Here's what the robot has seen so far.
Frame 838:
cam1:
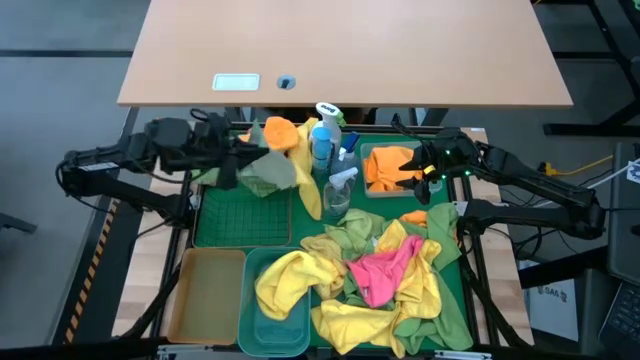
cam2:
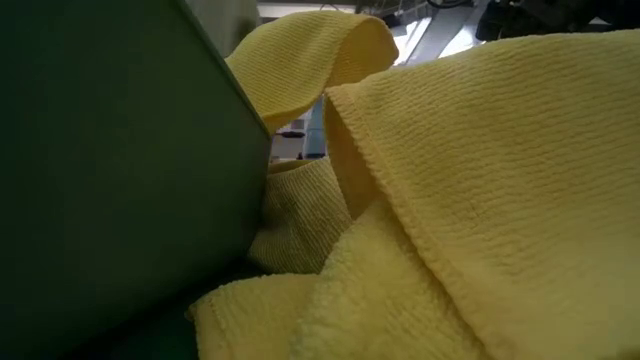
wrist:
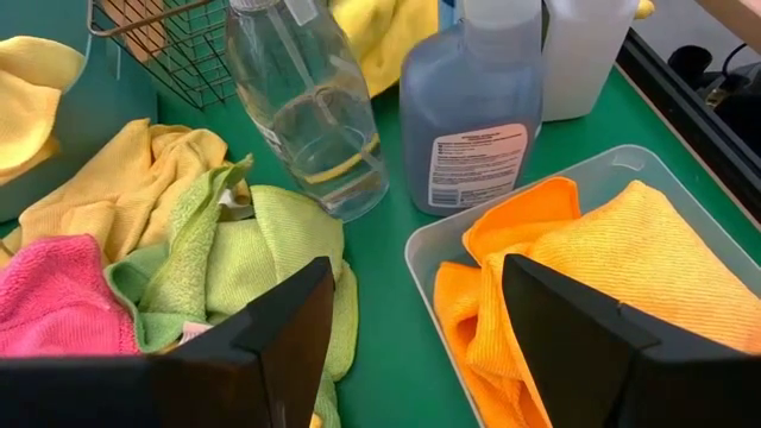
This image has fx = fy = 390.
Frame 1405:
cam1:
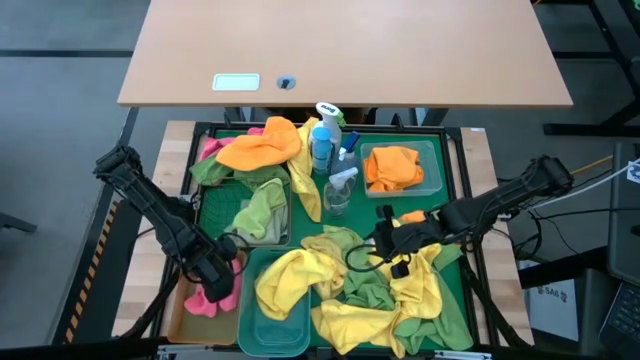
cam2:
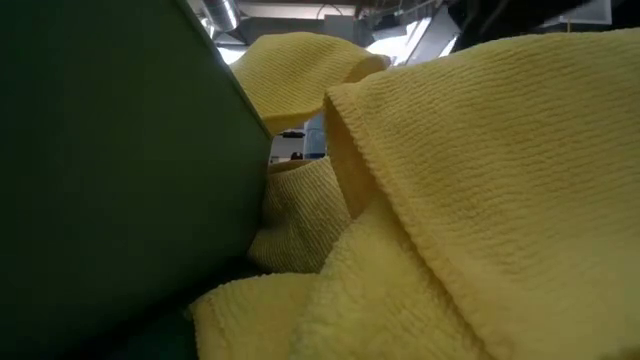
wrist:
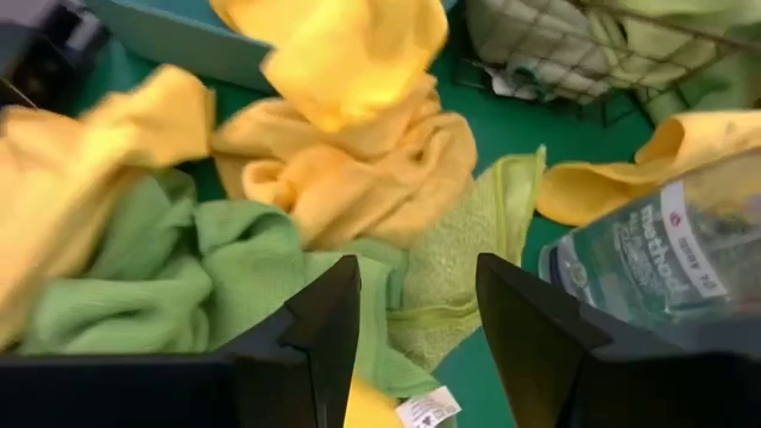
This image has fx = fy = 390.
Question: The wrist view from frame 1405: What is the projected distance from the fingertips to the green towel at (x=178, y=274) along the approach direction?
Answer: Estimated 3.4 inches.

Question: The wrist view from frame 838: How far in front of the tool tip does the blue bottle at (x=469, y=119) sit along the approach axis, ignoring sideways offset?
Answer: 5.5 inches along the approach axis.

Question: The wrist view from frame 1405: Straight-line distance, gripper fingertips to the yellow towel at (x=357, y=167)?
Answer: It measures 5.2 inches.

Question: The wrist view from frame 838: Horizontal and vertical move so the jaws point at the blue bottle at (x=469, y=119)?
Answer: The offset is 1.7 inches to the right and 1.0 inches up.

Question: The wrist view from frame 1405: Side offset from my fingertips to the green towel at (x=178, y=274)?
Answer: 4.7 inches to the left, more or less.

